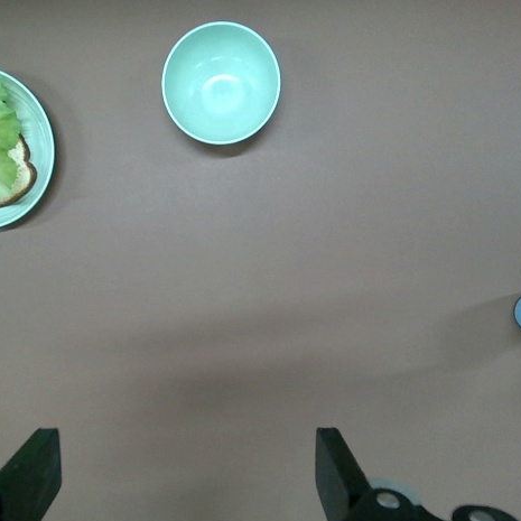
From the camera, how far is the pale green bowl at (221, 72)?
Its depth is about 52.0 cm.
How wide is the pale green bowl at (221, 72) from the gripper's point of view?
It measures about 13.3 cm.
